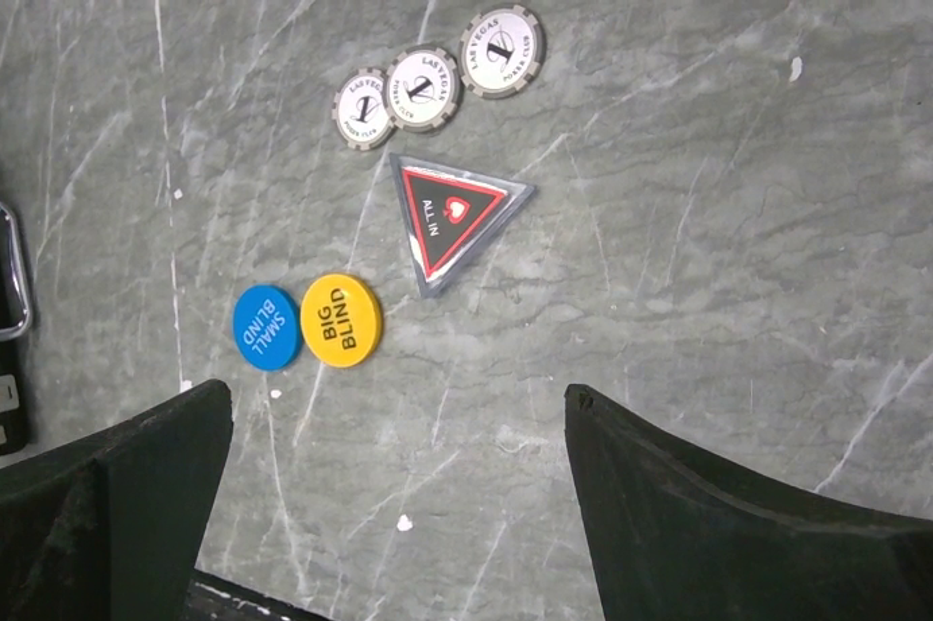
Seen from the wrist camera, the blue disc at (x=266, y=319) is offset from the fingertips by 3.2 in left.
The approach depth from the fingertips to the blue disc at (x=266, y=319) is about 5.3 in.
